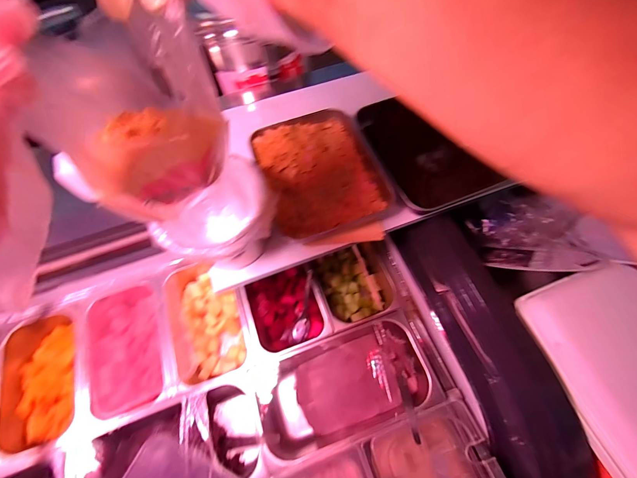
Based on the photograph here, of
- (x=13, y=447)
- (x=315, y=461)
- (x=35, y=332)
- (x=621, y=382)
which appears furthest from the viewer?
(x=35, y=332)

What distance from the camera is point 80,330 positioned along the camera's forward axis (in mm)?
605

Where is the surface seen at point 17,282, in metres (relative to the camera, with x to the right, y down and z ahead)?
(-0.134, 0.019, 0.132)

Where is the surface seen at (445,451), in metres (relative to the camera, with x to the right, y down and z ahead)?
(0.225, 0.378, 0.521)

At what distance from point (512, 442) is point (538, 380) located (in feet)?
0.58

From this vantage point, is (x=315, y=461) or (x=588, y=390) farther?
(x=315, y=461)

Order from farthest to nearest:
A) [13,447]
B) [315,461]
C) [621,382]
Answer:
[13,447] > [315,461] > [621,382]

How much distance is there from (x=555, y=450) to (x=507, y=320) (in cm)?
18.0

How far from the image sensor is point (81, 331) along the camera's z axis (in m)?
0.61

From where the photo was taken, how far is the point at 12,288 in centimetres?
12.9

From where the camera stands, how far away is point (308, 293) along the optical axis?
0.65 m

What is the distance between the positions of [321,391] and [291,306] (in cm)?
18.4

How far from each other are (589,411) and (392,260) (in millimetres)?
374

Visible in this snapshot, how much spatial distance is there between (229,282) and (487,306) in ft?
1.32

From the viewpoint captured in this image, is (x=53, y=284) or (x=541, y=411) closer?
(x=541, y=411)

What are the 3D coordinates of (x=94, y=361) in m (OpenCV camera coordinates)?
(-0.446, 0.244, 0.591)

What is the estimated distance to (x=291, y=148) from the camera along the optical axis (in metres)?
0.52

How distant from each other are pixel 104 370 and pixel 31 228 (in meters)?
0.59

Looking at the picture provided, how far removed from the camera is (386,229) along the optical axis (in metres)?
0.48

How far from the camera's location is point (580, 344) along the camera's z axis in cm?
40.8

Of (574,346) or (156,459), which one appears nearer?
(574,346)

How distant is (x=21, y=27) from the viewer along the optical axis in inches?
4.92

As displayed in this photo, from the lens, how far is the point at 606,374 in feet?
1.27
